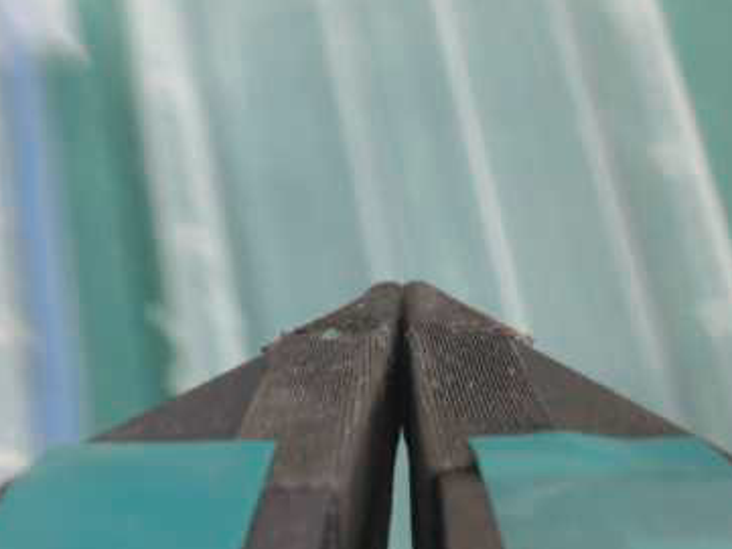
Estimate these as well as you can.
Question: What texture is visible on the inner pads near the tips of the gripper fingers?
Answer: Fine parallel ridges

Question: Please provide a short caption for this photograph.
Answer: Dark gripper before a blurred green ridged surface

Question: what is distance of the point seen at <424, 112> to the camera
I need it in millimeters.
Answer: 489 mm.

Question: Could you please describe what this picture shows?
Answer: Two dark gripper fingers with teal patches meet at their tips in front of a blurred, pale green surface with whitish stripes, with darker green and blue areas at the left.

